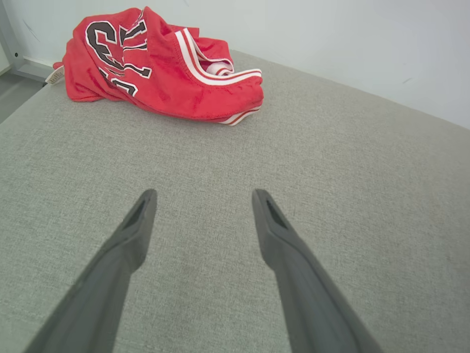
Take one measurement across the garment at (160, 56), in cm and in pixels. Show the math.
Actual size ≈ 9.0 cm
Edge pixels: (152, 111), (166, 23)
Apparent size = √((166 - 152)² + (111 - 23)²) = 89 px
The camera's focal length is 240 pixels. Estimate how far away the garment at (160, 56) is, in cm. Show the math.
Depth = focal length × actual size / apparent size = 240 × 9.0 / 89 = 24.3 cm
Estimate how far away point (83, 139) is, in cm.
24.9
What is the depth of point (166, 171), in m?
0.23
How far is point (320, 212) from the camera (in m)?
0.23
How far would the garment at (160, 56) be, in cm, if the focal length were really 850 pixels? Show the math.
Depth = focal length × actual size / apparent size = 850 × 9.0 / 89 = 86.0 cm
